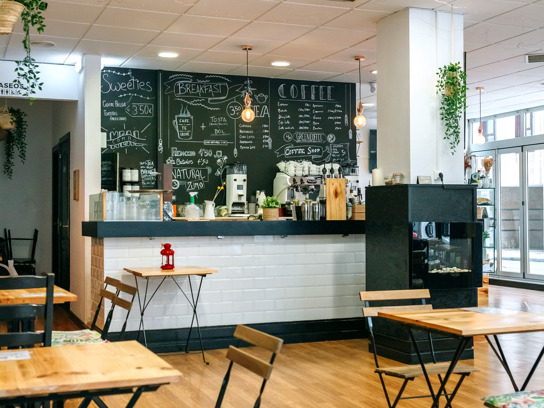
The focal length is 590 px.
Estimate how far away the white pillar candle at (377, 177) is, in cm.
559.0
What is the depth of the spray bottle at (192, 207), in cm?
638.7
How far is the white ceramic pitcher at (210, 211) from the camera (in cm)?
666.4
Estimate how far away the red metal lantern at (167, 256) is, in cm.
518.0
